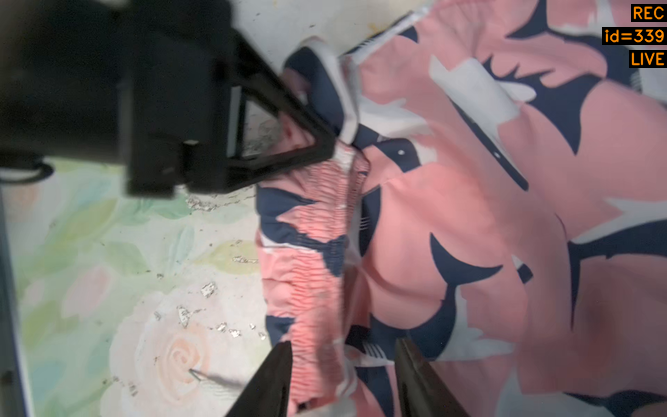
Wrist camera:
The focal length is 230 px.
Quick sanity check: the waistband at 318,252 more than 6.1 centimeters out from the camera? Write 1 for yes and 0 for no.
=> 1
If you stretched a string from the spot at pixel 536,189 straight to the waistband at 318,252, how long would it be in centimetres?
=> roughly 14.2 centimeters
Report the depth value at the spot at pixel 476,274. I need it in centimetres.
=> roughly 14.2 centimeters
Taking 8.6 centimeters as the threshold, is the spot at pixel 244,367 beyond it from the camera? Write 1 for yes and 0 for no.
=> 1
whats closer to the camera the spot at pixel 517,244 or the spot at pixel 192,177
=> the spot at pixel 192,177
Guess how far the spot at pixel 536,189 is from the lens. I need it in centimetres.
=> roughly 14.8 centimeters
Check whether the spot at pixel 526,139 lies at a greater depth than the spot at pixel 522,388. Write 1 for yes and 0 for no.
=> 1
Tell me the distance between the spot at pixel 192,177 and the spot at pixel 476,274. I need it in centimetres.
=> roughly 15.7 centimeters
